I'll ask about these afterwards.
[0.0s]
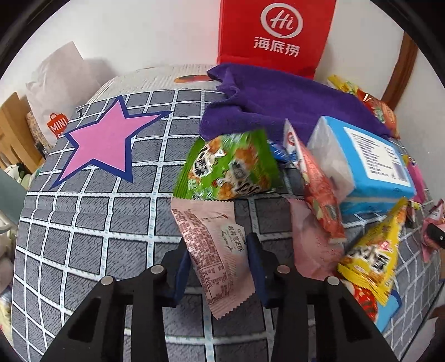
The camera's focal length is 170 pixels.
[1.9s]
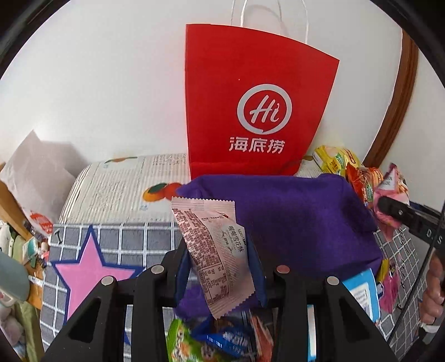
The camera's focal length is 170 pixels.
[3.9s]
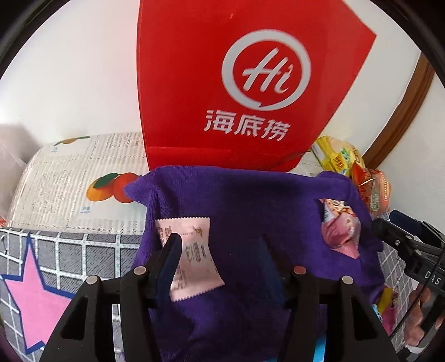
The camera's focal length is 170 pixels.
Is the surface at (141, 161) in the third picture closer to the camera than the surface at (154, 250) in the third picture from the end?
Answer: no
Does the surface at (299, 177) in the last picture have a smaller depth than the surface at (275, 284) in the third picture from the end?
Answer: no
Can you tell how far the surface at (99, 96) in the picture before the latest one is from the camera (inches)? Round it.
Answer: approximately 10 in
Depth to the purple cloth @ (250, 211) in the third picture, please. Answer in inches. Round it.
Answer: approximately 8 in
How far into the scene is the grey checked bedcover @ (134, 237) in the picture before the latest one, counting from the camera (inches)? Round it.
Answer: approximately 9 in
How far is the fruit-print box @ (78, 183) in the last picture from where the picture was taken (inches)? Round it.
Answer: approximately 7 in
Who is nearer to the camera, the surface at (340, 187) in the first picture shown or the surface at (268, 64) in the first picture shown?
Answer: the surface at (340, 187) in the first picture shown
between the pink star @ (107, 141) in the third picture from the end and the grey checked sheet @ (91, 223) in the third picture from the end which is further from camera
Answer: the pink star
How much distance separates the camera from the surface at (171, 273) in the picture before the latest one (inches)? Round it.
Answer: approximately 3 in
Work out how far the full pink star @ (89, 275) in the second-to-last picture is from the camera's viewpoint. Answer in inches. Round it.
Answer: approximately 7 in
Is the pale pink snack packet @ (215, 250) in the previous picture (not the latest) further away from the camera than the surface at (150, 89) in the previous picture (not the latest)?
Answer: no
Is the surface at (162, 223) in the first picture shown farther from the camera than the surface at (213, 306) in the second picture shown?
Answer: yes
